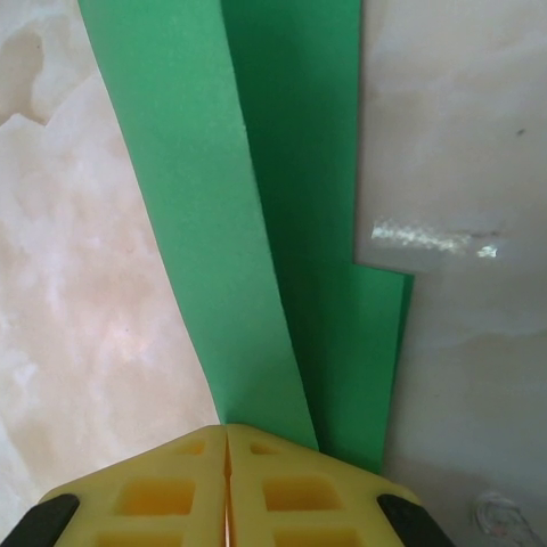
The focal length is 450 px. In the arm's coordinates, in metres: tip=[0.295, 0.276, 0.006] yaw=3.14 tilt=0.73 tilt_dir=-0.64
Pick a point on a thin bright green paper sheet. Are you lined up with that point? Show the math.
Thin bright green paper sheet: at (227, 182)
Spot straight below the gripper: (237, 444)
Error right in the picture ≈ 0.005 m (measured parallel to the ground, though from here the point appears left of the landing spot)
Error up in the picture ≈ 0.053 m
Picture right, in the arm's axes = (cos(yaw), sin(yaw)) = (cos(3.14), sin(3.14)) = (-1.000, 0.002)
Picture up, in the arm's axes = (-sin(yaw), cos(yaw)) = (-0.002, -1.000)
Move = error right × picture right + error up × picture up = 0.005 × (-1.000, 0.002) + 0.053 × (-0.002, -1.000) = (-0.005, -0.053) m
New position = tip + move = (0.295, 0.276) + (-0.005, -0.053) = (0.290, 0.223) m
Length of the move = √((-0.005)² + (-0.053)²) = 0.053 m
Lined up (within 0.02 m)? 0.053 ≥ 0.02, so no
